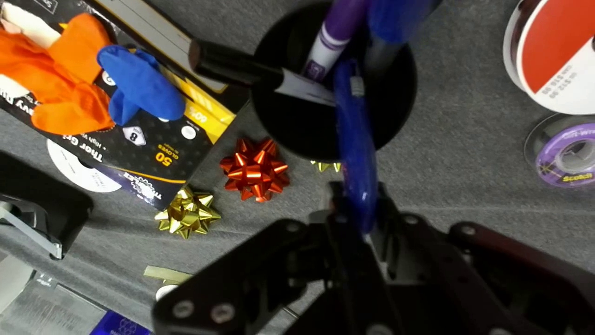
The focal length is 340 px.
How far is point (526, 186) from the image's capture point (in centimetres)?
29.3

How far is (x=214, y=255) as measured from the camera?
1.380 feet

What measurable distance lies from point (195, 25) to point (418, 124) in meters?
0.195

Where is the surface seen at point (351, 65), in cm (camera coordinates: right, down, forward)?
(2.8, -5.2, 17.3)

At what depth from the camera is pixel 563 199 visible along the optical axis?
0.962 ft

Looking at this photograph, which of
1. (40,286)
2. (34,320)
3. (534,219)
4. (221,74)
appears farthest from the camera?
(34,320)

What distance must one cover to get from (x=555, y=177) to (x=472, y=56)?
0.114 meters

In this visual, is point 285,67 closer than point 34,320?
Yes

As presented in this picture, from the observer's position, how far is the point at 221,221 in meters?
0.378

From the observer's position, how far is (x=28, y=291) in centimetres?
201.0

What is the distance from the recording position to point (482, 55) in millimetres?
241

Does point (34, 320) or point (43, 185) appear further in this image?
point (34, 320)

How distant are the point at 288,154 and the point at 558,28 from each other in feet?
0.699

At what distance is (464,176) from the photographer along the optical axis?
0.298m

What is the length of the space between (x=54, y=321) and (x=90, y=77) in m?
2.637

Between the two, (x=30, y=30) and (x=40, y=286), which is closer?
(x=30, y=30)

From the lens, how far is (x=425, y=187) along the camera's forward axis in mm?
312

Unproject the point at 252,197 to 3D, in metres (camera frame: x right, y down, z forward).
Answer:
(-0.048, 0.029, 0.358)

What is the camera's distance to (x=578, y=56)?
0.208 metres

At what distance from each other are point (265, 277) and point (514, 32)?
0.222 meters

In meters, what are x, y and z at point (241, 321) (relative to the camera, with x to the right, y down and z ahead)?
(-0.014, 0.038, 0.085)

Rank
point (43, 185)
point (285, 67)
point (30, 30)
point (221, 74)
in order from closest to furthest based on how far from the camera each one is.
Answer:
point (221, 74), point (285, 67), point (30, 30), point (43, 185)

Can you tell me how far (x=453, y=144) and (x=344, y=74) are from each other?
157 millimetres
